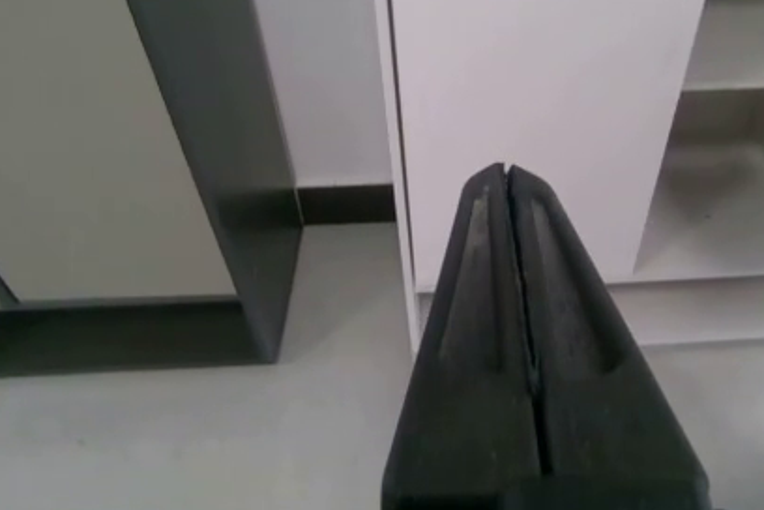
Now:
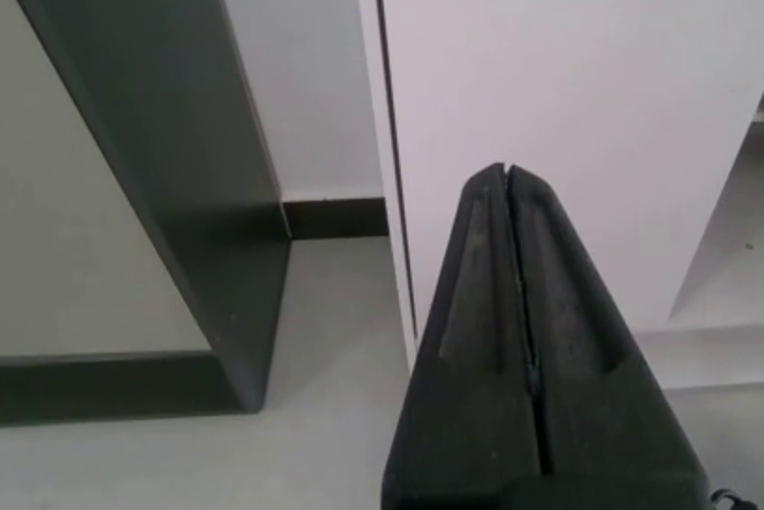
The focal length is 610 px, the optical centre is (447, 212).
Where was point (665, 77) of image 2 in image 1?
[610, 40]
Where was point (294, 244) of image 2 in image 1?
[306, 229]
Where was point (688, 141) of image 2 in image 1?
[633, 96]
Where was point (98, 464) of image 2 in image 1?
[131, 410]
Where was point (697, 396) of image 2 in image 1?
[666, 354]
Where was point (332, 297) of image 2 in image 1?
[340, 271]
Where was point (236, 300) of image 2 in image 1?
[259, 258]
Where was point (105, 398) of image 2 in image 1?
[139, 351]
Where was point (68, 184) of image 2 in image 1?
[136, 131]
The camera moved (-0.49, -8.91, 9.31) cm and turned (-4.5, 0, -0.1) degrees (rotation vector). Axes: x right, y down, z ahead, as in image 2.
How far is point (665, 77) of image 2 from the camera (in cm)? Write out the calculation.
Same point in image 1: (610, 40)
Lens distortion: small
Without the rotation = (610, 40) rotated by (4.5, 0, 0.1) degrees = (615, -13)
Disparity in y = -13 - 77 = -90 px
Pixels from centre = -13 - 212 = -225 px
Depth = (focal length * move down - pixels from centre * move ahead) / disparity = (610 * (-8.91) - (-225) * 9.31) / (-90) = (-5435.1 - (-2094.75)) / (-90) = -3340.35 / (-90) = 37.1 cm
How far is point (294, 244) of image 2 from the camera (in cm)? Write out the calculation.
Same point in image 1: (306, 229)
Lens distortion: small
Without the rotation = (306, 229) rotated by (4.5, 0, 0.1) degrees = (306, 181)
Disparity in y = 181 - 244 = -63 px
Pixels from centre = 181 - 212 = -31 px
Depth = (focal length * move down - pixels from centre * move ahead) / disparity = (610 * (-8.91) - (-31) * 9.31) / (-63) = (-5435.1 - (-288.61)) / (-63) = -5146.49 / (-63) = 81.7 cm
